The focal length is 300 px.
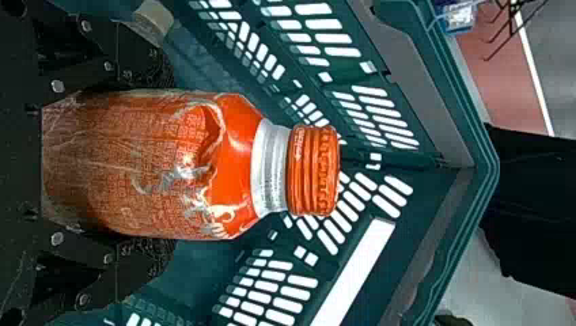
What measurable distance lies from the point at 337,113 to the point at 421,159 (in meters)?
0.098

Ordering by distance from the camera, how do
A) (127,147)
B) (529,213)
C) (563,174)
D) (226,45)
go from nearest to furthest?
(127,147) < (226,45) < (563,174) < (529,213)

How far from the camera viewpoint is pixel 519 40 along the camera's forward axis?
7.737 feet

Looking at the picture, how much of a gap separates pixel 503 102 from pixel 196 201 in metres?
3.161

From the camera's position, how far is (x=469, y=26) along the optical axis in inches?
75.57

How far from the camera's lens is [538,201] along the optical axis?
1.837 metres

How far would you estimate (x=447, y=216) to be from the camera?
0.237 m

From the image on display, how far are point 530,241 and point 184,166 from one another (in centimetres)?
263.4

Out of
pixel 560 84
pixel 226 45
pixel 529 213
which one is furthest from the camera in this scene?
pixel 560 84

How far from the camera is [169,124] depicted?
122 millimetres

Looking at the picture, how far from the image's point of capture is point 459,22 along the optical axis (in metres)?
1.904

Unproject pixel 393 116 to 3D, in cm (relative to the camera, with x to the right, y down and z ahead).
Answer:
(9.6, -4.2, 26.7)

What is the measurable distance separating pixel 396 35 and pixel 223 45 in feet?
0.716

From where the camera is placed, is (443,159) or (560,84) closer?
(443,159)

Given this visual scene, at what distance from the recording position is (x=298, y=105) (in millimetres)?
361

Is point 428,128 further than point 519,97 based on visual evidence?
No

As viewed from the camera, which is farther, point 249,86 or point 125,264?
point 249,86

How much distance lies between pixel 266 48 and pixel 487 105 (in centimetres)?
290.0

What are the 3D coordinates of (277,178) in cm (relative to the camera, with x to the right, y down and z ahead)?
(-0.4, 0.7, 12.8)

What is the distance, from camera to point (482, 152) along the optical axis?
238 mm

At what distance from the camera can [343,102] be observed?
298 millimetres

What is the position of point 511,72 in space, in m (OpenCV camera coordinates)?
(1.881, -0.752, 2.453)

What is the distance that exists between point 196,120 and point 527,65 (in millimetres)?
3198
